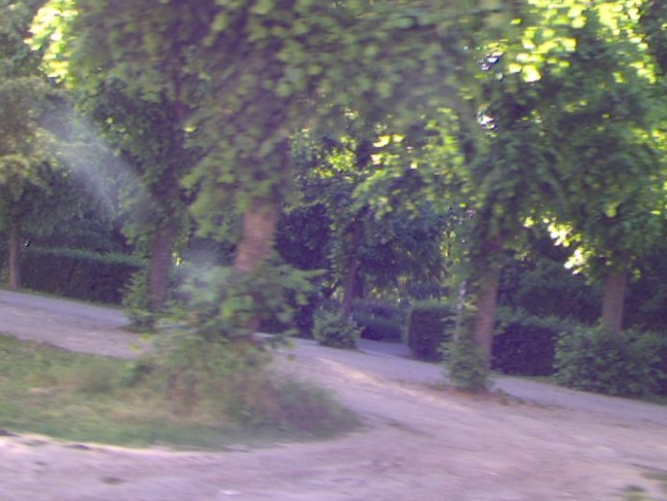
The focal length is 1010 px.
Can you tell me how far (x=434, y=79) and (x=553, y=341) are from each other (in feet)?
66.1

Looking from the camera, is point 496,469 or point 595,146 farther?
point 595,146

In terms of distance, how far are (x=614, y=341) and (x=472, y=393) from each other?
292 inches

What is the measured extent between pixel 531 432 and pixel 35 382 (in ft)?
21.0

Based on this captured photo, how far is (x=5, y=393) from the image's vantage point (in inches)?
376

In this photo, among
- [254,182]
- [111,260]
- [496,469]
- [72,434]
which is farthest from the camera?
[111,260]

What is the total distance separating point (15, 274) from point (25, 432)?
91.5 ft

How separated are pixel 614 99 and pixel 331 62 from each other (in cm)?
761

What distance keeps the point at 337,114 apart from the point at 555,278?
20.9m

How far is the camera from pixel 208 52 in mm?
11856

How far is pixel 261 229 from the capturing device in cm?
1095

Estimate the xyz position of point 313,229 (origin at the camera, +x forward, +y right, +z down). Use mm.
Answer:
(40801, -797, -793)

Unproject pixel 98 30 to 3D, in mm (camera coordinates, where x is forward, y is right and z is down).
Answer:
(10045, -2320, -2083)

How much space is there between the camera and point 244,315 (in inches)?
412

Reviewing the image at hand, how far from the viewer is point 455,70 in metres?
9.33

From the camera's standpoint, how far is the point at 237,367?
33.6 ft

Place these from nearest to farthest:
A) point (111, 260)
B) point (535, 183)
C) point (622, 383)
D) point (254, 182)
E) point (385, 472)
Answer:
point (385, 472), point (254, 182), point (535, 183), point (622, 383), point (111, 260)

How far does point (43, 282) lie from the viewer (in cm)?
4021

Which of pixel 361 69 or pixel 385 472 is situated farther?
pixel 361 69

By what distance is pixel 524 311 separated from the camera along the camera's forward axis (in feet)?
98.2

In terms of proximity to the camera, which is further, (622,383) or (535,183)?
(622,383)

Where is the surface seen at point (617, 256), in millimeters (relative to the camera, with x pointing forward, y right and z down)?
(22713, 6320, 135)

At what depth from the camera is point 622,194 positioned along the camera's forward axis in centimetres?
1698
